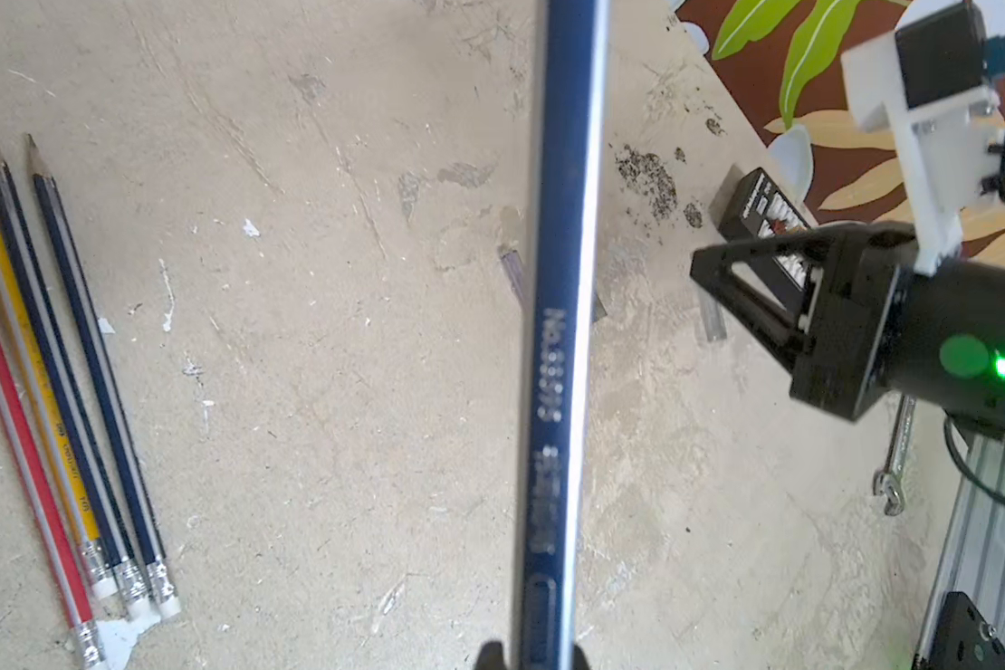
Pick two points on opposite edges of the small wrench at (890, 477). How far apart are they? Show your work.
Physical size ≈ 8.9 cm
Edges: (886, 516), (897, 410)
Size in pixels = √((897 - 886)² + (516 - 410)²) = 107 px
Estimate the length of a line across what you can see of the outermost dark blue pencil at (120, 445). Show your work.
Physical size ≈ 18.7 cm
Edges: (32, 139), (169, 616)
Size in pixels = √((169 - 32)² + (616 - 139)²) = 496 px
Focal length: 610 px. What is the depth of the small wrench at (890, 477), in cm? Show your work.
Distance from the camera = focal length · physical size / size in pixels = 610 · 8.9 / 107 = 50.7 cm
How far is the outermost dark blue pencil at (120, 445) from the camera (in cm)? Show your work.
Distance from the camera = focal length · physical size / size in pixels = 610 · 18.7 / 496 = 23.0 cm
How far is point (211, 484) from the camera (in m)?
0.25
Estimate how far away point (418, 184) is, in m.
0.34
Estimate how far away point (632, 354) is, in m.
0.39
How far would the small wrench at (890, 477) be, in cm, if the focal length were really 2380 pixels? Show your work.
Distance from the camera = focal length · physical size / size in pixels = 2380 · 8.9 / 107 = 198.0 cm
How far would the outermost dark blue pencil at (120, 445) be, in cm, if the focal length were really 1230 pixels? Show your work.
Distance from the camera = focal length · physical size / size in pixels = 1230 · 18.7 / 496 = 46.4 cm
